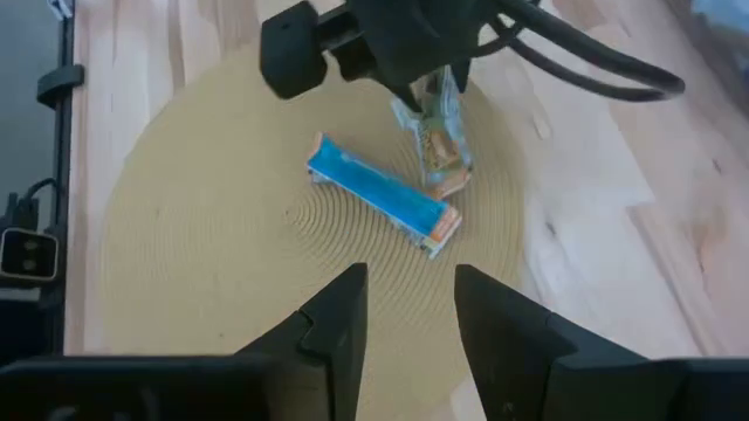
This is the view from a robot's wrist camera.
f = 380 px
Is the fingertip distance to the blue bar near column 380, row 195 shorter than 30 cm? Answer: Yes.
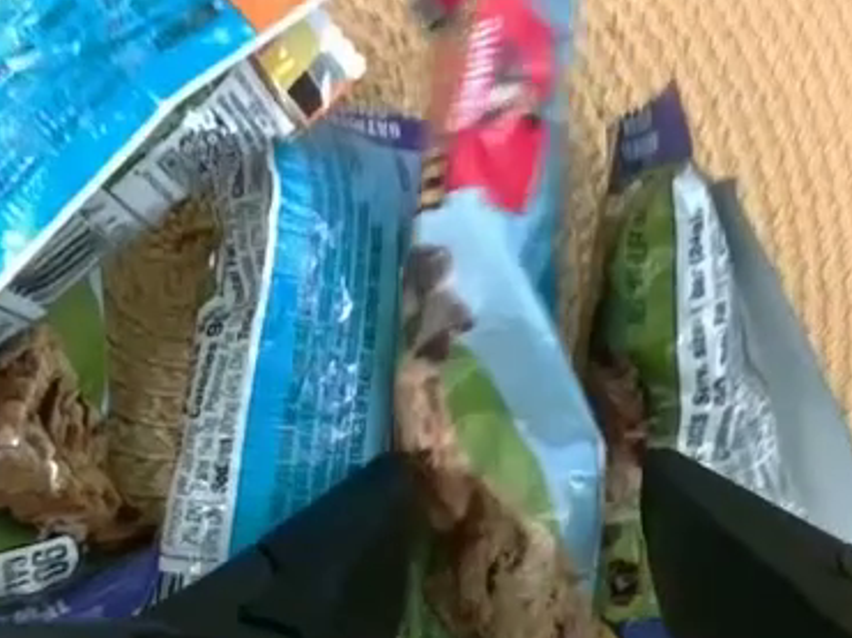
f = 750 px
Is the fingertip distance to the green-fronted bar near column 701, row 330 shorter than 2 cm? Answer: No.
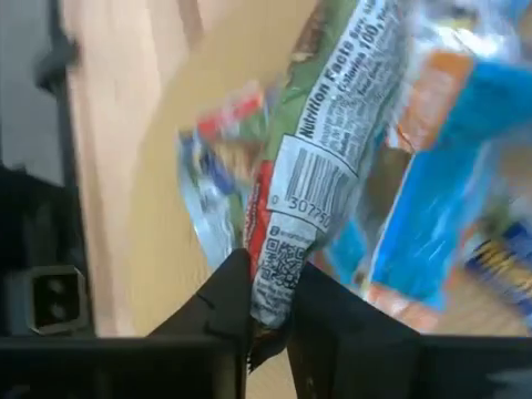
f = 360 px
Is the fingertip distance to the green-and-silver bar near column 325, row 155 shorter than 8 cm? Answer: Yes.
